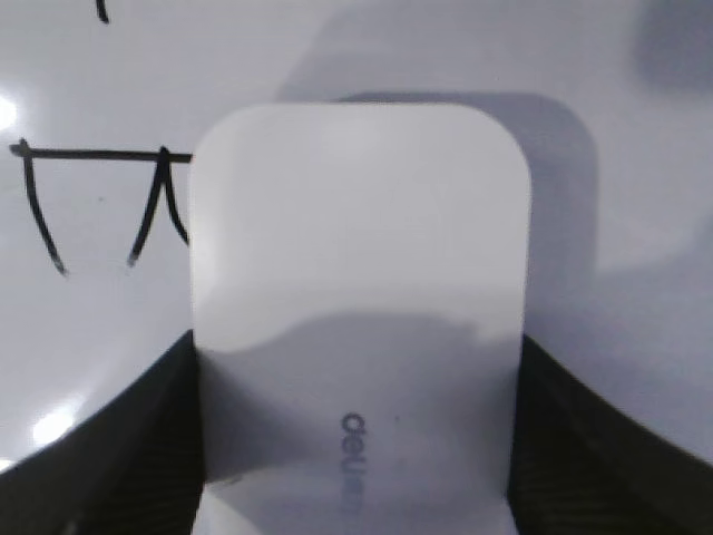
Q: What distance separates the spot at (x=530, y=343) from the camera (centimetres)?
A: 10.6
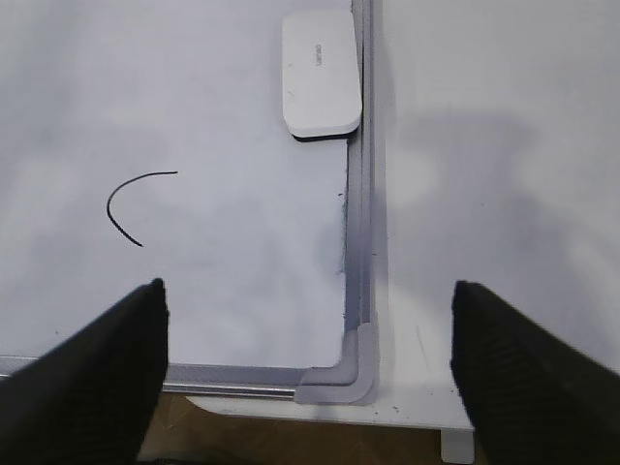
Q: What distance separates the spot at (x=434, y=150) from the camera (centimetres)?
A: 37.8
